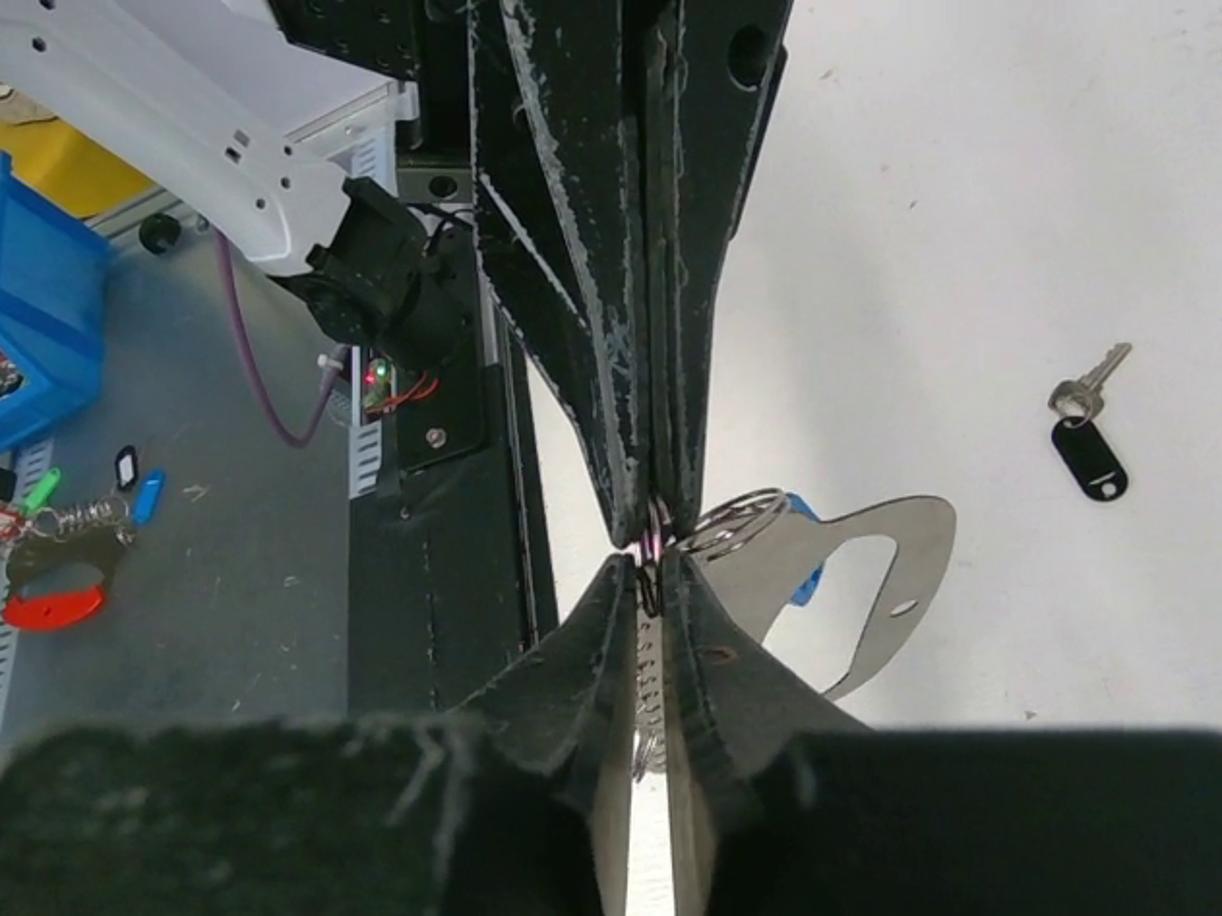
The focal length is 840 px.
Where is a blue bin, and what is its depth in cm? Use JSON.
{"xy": [43, 256], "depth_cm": 75.0}
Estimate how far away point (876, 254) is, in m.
0.507
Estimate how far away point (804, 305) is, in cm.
51.3
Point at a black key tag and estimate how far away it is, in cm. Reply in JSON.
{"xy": [1075, 436], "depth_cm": 42.2}
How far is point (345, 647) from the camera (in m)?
0.547
